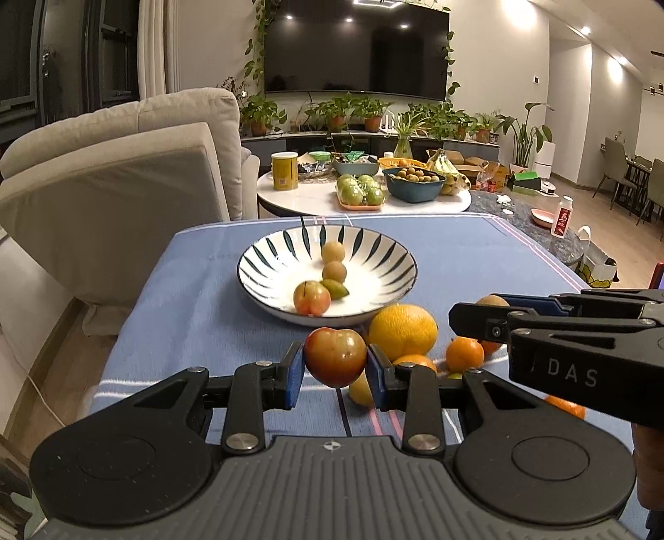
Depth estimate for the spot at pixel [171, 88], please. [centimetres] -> 185.1 centimetres
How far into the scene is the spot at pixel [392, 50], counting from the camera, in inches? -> 83.4 inches
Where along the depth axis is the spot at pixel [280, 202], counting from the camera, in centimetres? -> 90.7 centimetres
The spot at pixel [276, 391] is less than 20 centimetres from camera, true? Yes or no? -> Yes
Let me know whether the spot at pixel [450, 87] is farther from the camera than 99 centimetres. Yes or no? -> Yes
